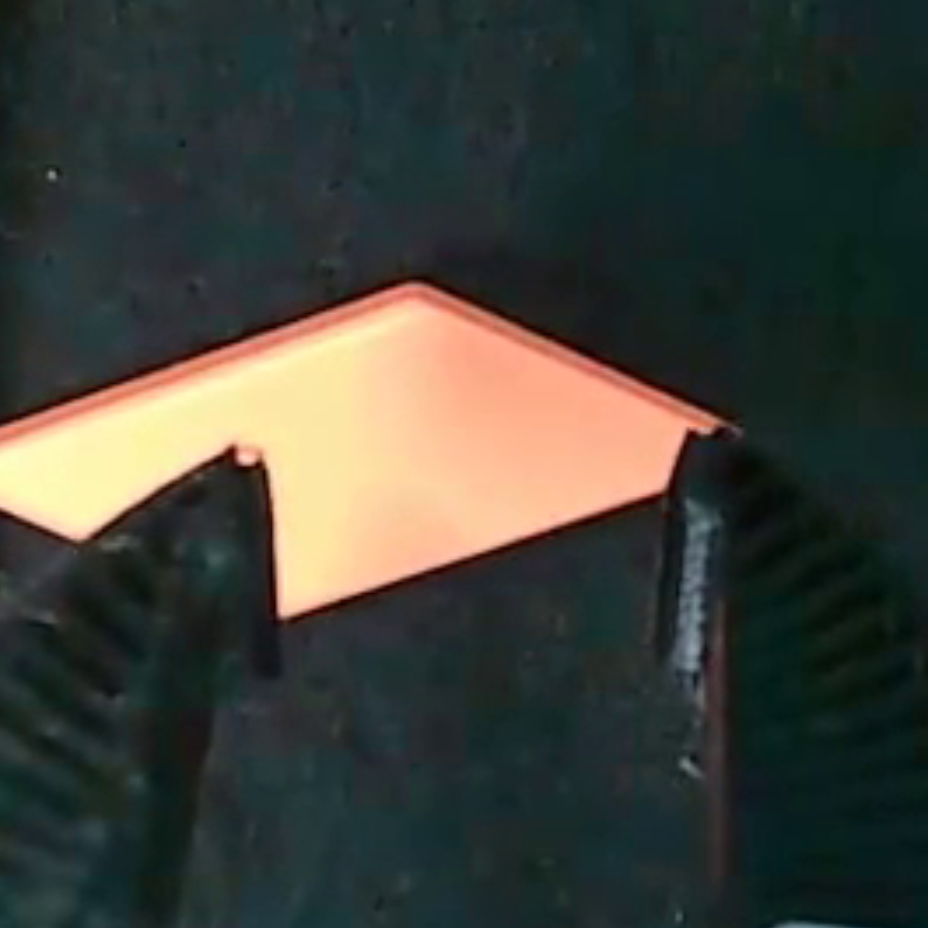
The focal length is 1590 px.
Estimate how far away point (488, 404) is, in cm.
14.5
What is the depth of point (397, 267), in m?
0.150
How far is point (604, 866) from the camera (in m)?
0.165
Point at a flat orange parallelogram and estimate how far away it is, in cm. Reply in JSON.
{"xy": [379, 393], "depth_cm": 14.5}
